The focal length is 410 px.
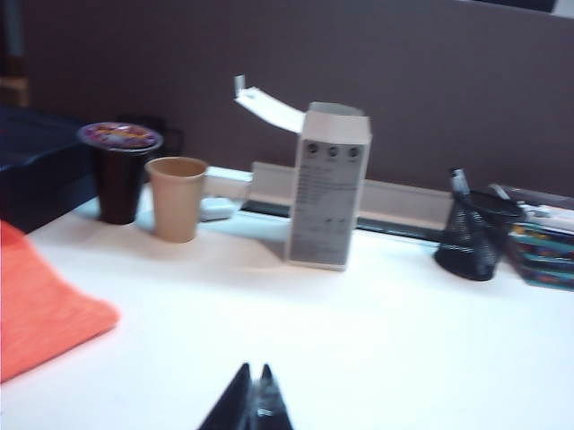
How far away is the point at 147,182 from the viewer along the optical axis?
66.2cm

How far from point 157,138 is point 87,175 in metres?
0.131

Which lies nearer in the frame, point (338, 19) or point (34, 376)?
point (34, 376)

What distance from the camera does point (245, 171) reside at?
0.747 metres

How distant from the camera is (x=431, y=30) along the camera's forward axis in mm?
626

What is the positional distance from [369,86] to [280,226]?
27.5 centimetres

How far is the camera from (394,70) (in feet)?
2.147

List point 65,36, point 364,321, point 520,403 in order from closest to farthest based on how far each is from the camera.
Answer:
point 520,403
point 364,321
point 65,36

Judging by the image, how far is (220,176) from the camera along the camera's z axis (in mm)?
735

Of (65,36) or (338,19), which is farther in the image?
(65,36)

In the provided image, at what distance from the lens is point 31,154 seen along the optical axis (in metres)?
0.485

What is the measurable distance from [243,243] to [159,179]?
0.452 feet

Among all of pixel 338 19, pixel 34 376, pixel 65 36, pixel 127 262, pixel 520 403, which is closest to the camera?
pixel 34 376

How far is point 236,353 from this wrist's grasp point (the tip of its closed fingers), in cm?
28.1

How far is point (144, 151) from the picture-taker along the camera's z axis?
19.50 inches

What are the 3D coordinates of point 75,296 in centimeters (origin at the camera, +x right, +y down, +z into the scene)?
(-20.2, 7.5, 37.7)

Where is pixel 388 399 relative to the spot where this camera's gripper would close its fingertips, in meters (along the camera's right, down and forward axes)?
(0.087, 0.113, 0.242)

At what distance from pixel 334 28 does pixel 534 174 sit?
1.376 feet

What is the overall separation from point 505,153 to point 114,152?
60.7 cm

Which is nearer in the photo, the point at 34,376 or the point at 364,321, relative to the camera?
the point at 34,376

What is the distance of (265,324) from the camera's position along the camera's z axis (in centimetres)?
40.1

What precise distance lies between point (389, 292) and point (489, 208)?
0.178 meters

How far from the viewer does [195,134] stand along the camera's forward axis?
2.384 ft

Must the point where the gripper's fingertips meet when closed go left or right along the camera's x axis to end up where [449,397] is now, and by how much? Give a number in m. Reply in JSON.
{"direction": "right", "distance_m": 0.141}

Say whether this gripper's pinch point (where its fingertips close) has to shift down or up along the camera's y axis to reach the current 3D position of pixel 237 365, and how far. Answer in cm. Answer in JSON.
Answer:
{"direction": "down", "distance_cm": 8.9}

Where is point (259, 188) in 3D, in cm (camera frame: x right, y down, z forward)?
(-6.2, -4.9, 72.2)

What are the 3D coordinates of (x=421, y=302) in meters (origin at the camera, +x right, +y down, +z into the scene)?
(0.147, 0.101, 0.476)
